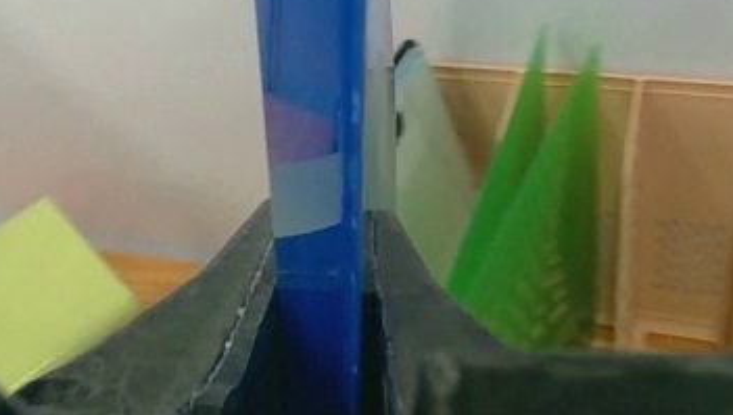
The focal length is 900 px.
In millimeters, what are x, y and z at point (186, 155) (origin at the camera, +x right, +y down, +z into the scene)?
(-165, -49, 822)

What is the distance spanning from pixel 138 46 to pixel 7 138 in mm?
241

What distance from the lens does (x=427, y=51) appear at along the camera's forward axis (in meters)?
0.644

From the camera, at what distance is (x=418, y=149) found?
605mm

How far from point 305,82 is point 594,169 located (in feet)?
1.873

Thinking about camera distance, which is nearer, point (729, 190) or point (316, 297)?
point (316, 297)

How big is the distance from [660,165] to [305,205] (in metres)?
0.588

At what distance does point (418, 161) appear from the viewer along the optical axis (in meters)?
0.605

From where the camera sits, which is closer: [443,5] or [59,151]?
[443,5]

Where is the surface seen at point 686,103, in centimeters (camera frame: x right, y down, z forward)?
(21.5, -7.1, 59.8)

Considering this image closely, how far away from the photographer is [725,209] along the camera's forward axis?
65.7 centimetres

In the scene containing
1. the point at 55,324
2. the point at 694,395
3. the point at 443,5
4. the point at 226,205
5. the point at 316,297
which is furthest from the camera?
the point at 226,205

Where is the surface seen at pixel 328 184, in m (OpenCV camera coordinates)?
(-0.004, -0.003, 0.100)

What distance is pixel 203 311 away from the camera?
0.096 metres

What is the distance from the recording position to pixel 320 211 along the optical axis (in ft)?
0.335

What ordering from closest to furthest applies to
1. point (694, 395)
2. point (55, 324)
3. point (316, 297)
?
point (694, 395), point (316, 297), point (55, 324)

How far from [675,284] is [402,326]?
27.24 inches

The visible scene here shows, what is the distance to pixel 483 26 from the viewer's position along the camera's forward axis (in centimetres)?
61.1

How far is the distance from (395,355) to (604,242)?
619 mm

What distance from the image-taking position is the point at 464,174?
0.662 meters

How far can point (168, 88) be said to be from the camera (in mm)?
765

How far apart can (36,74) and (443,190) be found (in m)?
0.409
